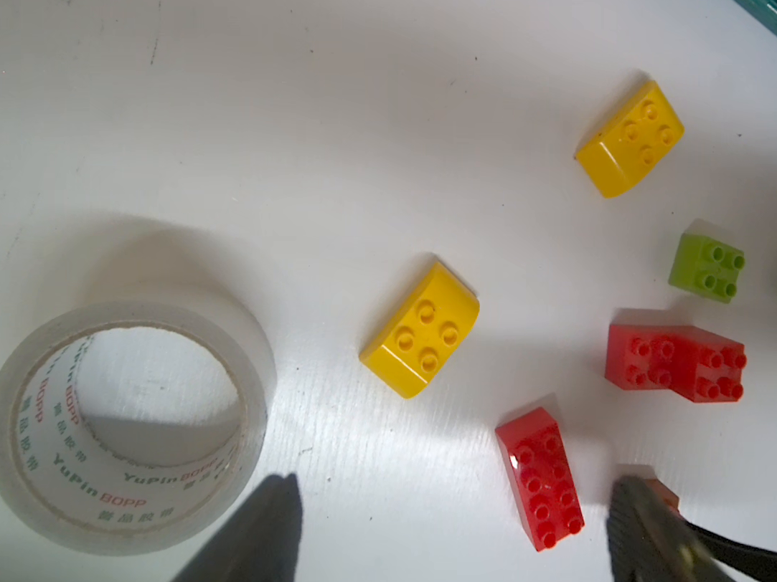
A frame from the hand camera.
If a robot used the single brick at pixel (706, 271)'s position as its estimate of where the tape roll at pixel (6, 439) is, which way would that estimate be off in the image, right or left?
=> Right
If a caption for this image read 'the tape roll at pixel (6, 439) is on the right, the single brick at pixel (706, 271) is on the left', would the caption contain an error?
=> Yes
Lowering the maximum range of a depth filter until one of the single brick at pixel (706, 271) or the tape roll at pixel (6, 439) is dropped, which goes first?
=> The single brick
